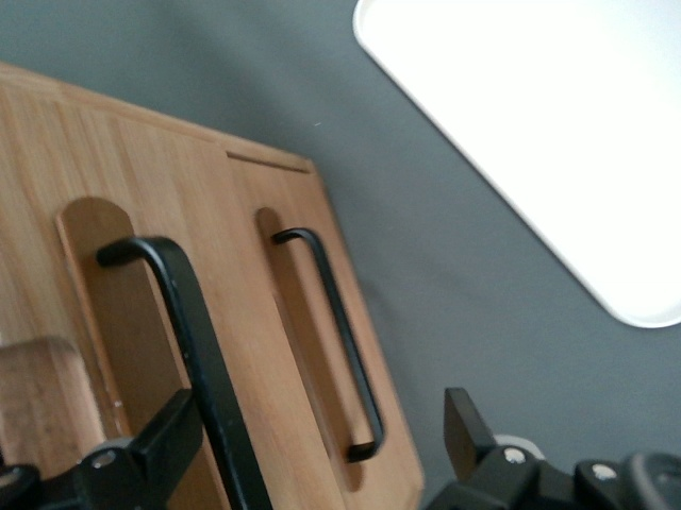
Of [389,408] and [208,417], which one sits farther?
[389,408]

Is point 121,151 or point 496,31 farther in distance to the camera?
point 496,31

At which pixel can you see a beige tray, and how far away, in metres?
[552, 138], 0.333 metres

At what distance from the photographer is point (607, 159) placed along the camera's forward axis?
1.052ft

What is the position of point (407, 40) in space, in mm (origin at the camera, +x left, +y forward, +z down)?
(-55, 366, -193)

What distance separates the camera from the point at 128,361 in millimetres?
158

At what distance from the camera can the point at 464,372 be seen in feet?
1.255

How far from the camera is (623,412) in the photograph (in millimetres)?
338

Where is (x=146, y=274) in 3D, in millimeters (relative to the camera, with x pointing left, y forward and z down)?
(86, 177, 8)

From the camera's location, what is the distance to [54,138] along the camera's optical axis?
0.165 m

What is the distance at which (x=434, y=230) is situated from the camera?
378 mm

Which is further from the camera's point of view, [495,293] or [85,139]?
[495,293]

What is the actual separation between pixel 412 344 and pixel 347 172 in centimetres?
17.9

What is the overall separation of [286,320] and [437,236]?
0.578 feet

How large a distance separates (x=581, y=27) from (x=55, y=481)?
40.9cm

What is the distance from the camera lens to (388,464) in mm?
341

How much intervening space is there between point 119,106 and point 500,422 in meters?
0.383

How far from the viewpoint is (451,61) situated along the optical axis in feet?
1.160
